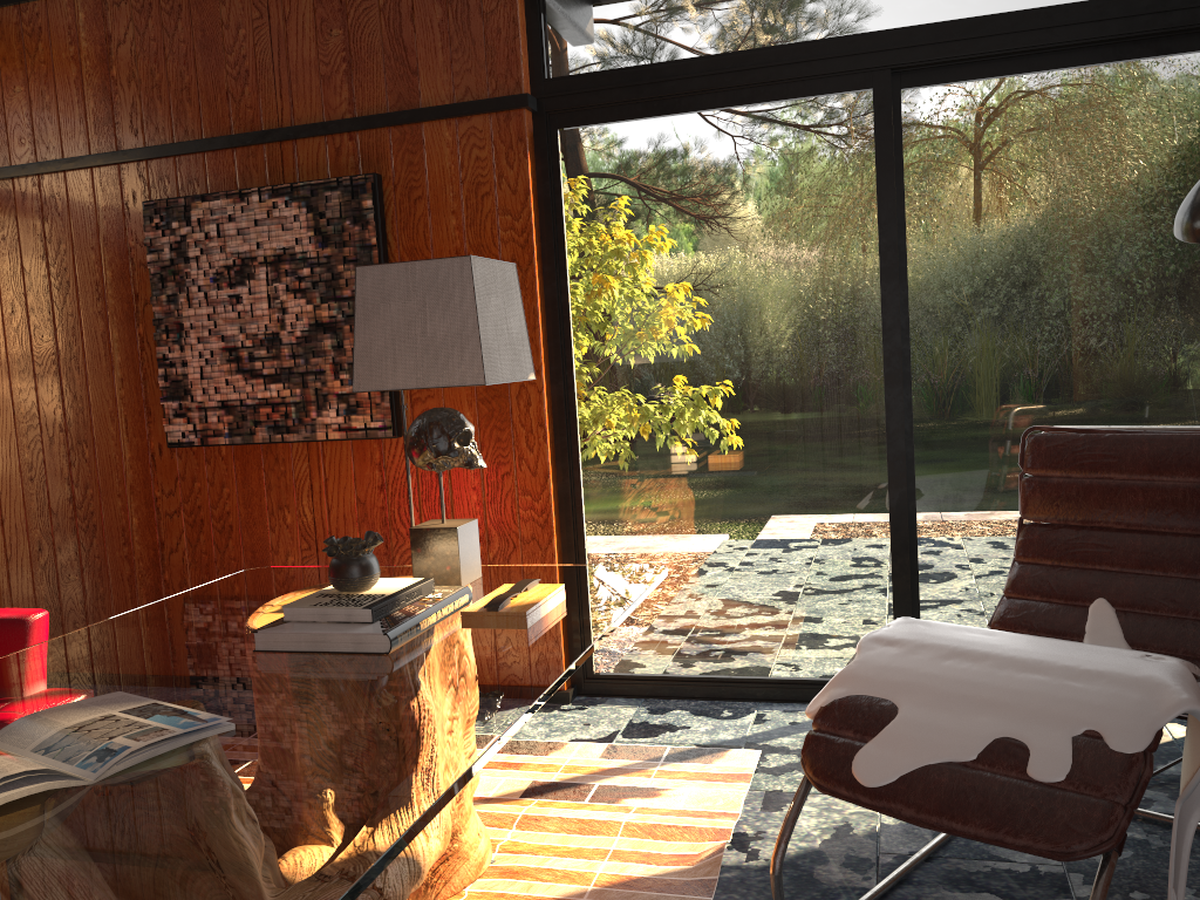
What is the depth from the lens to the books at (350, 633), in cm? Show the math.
Edge pixels: (256, 650), (470, 602)
Physical span across the line of sight ≈ 43.5 cm
Span in the image = sqrt((470 - 256)^2 + (650 - 602)^2) = 219 px
Focal length ≈ 1040 px
Distance = focal length * physical span / span in the image = 1040 * 43.5 / 219 = 206.6 cm
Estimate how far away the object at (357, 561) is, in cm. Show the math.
Edge pixels: (367, 530), (367, 590)
Physical span across the line of sight ≈ 11.8 cm
Span in the image = 590 - 530 = 60 px
Distance = focal length * physical span / span in the image = 1040 * 11.8 / 60 = 204.5 cm
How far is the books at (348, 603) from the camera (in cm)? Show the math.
Edge pixels: (282, 612), (434, 587)
Physical span across the line of sight ≈ 30.5 cm
Span in the image = sqrt((434 - 282)^2 + (612 - 587)^2) = 154 px
Distance = focal length * physical span / span in the image = 1040 * 30.5 / 154 = 206.0 cm
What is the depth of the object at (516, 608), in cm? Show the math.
Edge pixels: (465, 607), (563, 603)
Physical span across the line of sight ≈ 19.6 cm
Span in the image = sqrt((563 - 465)^2 + (607 - 603)^2) = 98 px
Distance = focal length * physical span / span in the image = 1040 * 19.6 / 98 = 208.0 cm
